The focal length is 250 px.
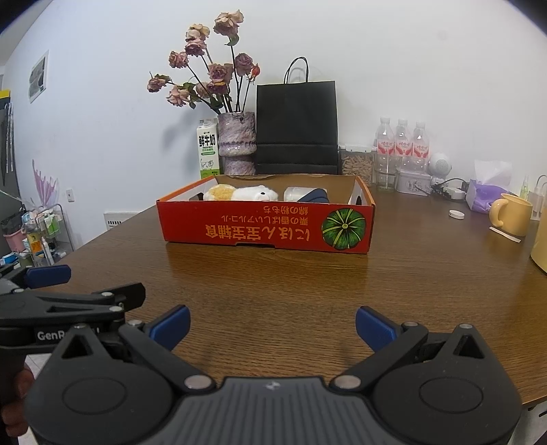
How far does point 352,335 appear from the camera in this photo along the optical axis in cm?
21.1

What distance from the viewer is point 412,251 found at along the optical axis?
345mm

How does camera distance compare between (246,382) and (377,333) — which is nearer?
(246,382)

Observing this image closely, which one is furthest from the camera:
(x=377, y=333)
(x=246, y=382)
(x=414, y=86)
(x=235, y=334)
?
(x=414, y=86)

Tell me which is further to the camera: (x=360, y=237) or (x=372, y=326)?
(x=360, y=237)

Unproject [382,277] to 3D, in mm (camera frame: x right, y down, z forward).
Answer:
(132, 37, 291)

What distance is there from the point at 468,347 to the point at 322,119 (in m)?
0.742

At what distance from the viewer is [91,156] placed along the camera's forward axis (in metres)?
1.098

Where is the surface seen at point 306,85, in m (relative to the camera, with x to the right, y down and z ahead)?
(0.097, -0.487, 0.648)

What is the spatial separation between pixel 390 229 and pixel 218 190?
30.7 cm

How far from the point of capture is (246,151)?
2.579ft

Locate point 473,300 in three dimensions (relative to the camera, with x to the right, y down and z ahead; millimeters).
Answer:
(236, 63, 229)

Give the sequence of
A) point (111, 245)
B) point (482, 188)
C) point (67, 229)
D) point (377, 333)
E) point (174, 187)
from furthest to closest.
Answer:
point (67, 229), point (174, 187), point (482, 188), point (111, 245), point (377, 333)

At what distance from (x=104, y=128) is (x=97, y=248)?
40.18 inches

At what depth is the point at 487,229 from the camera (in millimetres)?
415

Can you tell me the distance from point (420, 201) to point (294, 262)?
0.480m

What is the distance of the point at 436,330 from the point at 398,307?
51 mm

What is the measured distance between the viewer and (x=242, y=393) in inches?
2.02

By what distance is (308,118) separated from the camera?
2.269 feet

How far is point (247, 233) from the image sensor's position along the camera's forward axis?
364 mm

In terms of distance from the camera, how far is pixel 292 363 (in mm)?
188

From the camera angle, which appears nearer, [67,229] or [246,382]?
[246,382]

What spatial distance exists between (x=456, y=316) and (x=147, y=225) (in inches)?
21.93
